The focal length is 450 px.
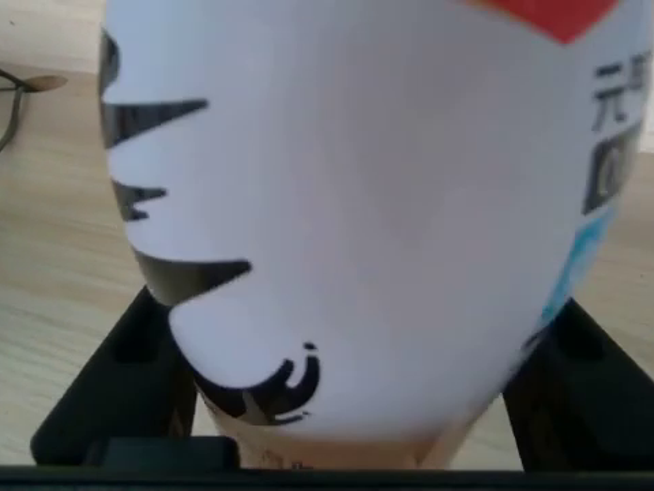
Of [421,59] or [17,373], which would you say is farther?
[17,373]

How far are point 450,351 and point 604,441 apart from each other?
2.8 centimetres

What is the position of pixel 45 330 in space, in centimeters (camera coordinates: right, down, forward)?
(-14.5, 4.4, 22.3)

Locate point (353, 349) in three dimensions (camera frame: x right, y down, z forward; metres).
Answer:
(0.004, 0.014, 0.062)

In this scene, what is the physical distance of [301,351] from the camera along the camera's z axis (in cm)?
6.3

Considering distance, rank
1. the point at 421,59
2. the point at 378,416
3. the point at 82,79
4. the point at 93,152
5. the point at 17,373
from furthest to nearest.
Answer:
the point at 82,79
the point at 93,152
the point at 17,373
the point at 378,416
the point at 421,59

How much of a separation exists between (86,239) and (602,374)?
0.281 m

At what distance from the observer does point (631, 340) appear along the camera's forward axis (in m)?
0.225

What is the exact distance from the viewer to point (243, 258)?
57 millimetres

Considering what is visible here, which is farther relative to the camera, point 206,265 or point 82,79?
point 82,79

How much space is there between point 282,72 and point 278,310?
1.19 inches

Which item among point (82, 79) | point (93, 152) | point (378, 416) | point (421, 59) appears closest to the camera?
point (421, 59)

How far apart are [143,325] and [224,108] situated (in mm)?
58

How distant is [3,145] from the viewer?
0.357 m

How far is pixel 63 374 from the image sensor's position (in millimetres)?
204

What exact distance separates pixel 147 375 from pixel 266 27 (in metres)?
0.061

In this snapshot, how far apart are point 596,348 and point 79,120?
1.434 ft

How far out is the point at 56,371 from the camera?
0.205 m

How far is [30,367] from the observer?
0.677 feet

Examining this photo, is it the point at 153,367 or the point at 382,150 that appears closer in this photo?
the point at 382,150

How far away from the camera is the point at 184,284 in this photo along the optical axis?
0.064 m

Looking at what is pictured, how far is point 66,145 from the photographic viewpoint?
363 millimetres

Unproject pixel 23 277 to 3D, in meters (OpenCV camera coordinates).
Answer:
(-0.176, 0.019, 0.250)
